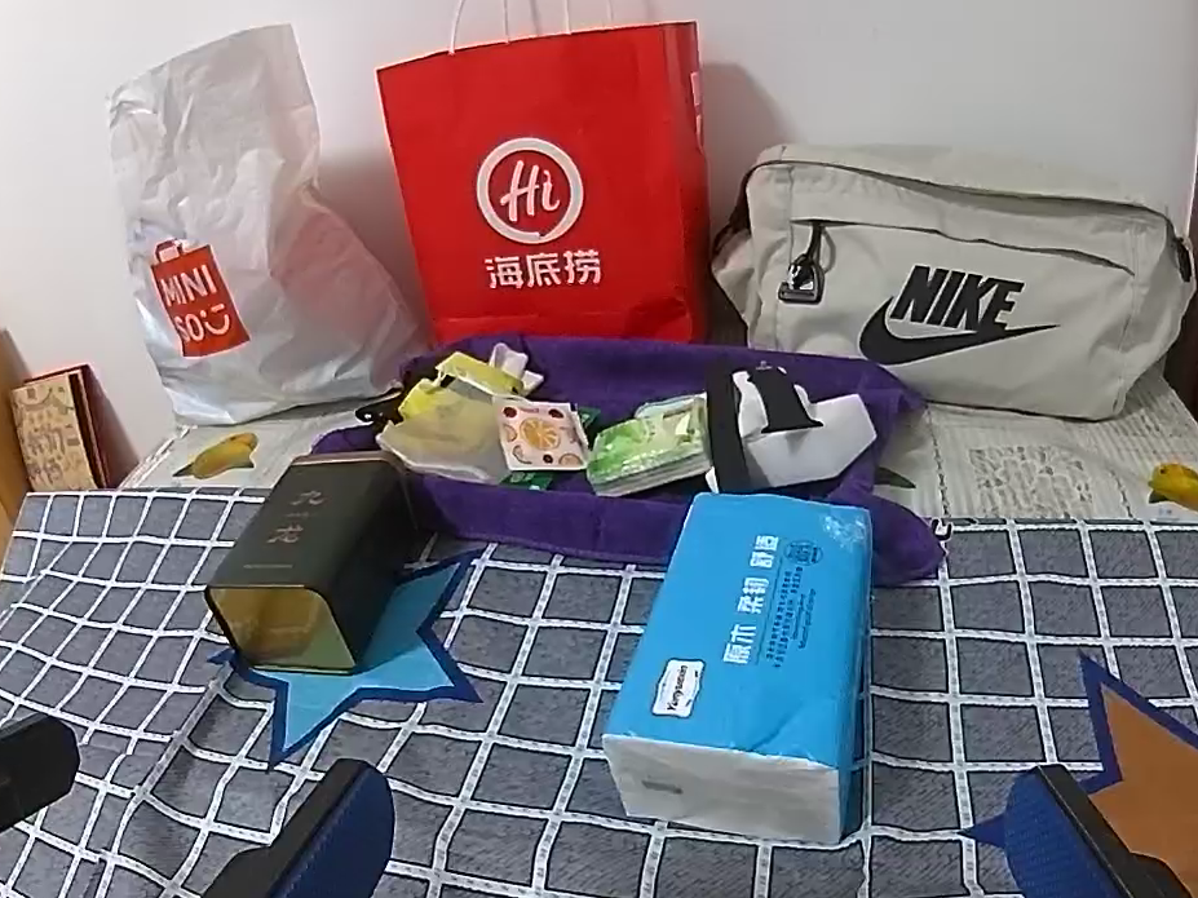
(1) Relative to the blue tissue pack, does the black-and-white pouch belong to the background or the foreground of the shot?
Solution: The background
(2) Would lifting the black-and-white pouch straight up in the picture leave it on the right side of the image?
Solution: Yes
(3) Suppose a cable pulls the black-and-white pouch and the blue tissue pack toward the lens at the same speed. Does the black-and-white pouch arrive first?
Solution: No
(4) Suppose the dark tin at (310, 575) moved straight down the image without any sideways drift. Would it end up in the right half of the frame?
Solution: No
